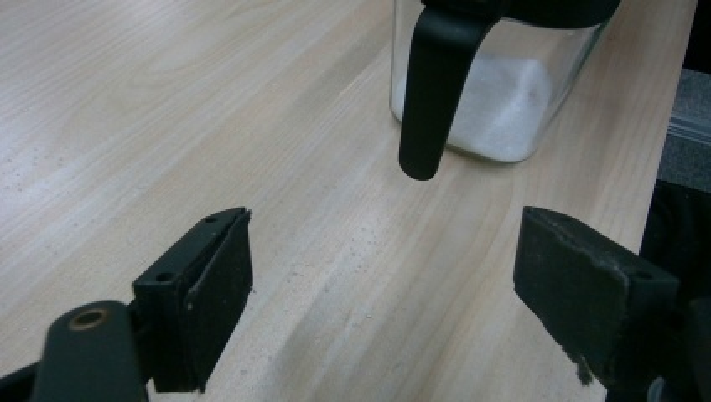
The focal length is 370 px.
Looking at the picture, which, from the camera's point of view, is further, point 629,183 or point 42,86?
point 42,86

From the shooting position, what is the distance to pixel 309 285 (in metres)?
0.14

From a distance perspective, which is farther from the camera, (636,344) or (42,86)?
(42,86)

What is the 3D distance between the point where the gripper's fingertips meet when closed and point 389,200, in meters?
0.05

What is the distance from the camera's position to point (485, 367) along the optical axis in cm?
12.1

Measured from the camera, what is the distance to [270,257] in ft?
0.48

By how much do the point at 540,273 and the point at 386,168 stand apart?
3.68 inches

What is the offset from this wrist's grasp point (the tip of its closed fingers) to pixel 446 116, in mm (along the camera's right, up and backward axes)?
(20, 35, -4)

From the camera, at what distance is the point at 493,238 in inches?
5.79

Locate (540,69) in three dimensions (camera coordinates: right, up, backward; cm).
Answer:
(6.4, 4.6, -12.5)

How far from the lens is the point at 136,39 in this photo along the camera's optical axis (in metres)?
0.23

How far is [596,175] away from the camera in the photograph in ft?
0.54

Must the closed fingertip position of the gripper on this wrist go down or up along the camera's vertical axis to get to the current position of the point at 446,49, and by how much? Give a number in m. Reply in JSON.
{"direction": "up", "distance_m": 0.051}

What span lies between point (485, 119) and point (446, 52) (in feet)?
0.17

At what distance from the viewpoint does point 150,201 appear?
0.16 metres

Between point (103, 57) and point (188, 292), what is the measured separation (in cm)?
22.8

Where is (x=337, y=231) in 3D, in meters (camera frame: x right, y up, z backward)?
(-0.007, -0.013, -0.151)

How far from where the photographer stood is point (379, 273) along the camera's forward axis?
0.14m

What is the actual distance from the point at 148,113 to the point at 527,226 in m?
0.19

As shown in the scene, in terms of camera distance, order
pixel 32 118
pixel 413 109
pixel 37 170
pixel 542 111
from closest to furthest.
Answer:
1. pixel 413 109
2. pixel 542 111
3. pixel 37 170
4. pixel 32 118

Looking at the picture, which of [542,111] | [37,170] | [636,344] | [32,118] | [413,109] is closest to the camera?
[636,344]

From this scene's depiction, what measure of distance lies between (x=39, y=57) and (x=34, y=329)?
18.4cm

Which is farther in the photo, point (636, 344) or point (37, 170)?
point (37, 170)

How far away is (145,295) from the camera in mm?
64

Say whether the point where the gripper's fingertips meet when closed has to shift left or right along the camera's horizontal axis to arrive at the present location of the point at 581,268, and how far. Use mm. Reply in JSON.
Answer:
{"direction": "right", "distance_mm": 36}

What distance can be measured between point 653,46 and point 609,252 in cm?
21.9

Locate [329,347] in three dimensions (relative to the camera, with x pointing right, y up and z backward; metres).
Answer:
(-0.009, -0.051, -0.125)
